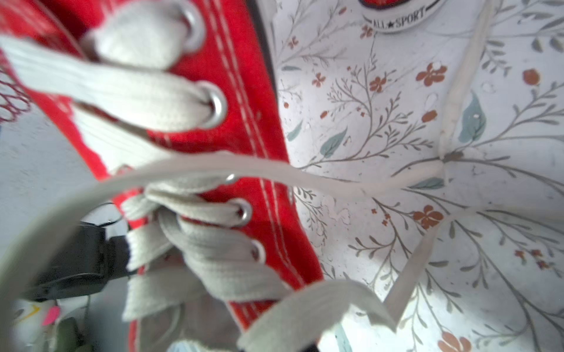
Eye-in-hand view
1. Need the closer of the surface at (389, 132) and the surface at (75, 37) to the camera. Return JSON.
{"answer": "surface at (75, 37)"}
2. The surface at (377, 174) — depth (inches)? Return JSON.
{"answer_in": 6.2}
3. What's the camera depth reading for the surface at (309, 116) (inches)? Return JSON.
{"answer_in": 8.0}
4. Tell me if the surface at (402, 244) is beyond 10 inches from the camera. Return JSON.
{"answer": false}
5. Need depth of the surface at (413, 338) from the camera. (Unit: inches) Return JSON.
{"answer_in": 5.2}
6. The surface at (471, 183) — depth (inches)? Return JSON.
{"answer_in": 4.9}
